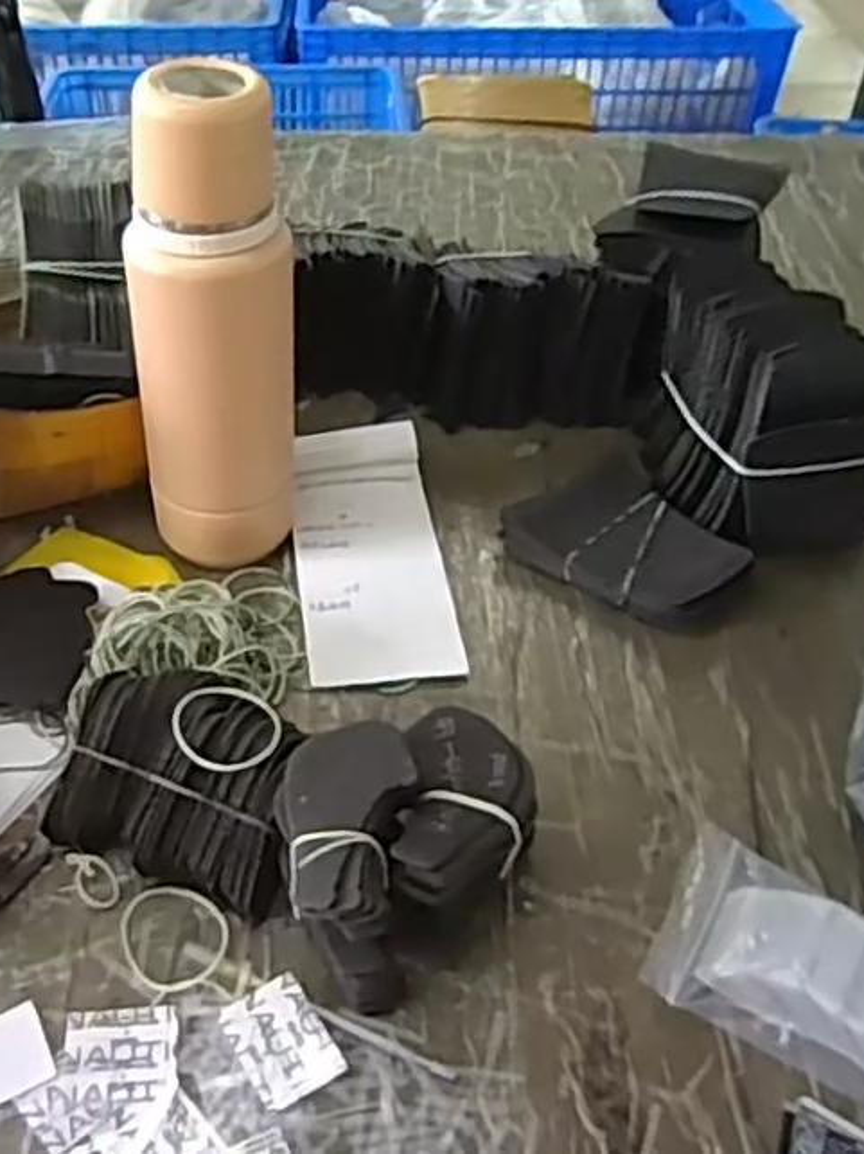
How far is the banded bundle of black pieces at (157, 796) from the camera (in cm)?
53.2
